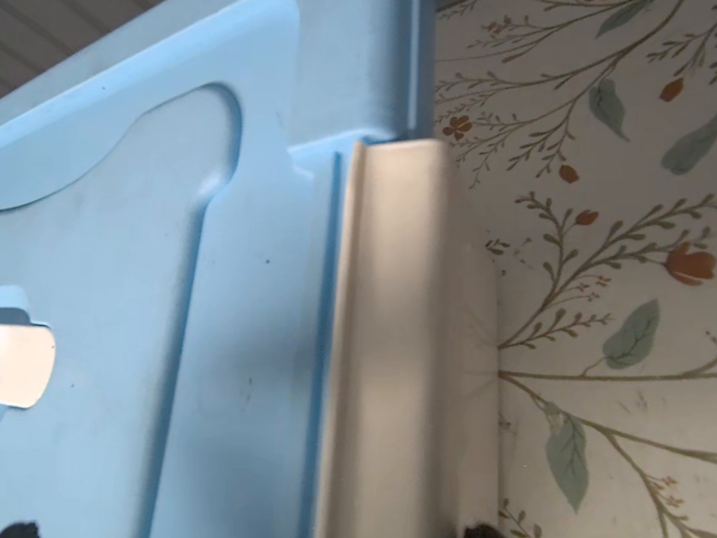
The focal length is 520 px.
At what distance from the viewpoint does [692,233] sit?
9.73 inches

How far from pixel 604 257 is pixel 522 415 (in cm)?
7.6

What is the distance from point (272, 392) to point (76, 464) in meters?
0.066

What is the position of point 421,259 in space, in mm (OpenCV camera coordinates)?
(10, -2, 100)

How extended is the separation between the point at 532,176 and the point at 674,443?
0.124 m

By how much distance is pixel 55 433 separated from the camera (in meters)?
0.133

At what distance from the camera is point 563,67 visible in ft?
0.965

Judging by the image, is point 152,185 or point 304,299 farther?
point 152,185

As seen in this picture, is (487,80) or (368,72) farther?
(487,80)

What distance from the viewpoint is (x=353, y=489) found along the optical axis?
91 millimetres

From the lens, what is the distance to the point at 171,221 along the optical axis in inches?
5.20

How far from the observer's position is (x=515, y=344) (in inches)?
10.41

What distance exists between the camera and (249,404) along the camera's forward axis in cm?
10.3

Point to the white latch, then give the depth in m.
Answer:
(393, 369), 0.095 m

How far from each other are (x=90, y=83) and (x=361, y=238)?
134 millimetres

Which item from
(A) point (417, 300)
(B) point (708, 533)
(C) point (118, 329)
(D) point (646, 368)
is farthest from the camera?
(D) point (646, 368)

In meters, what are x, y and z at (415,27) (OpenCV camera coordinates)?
(0.012, -0.051, 0.120)

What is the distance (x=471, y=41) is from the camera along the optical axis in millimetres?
325
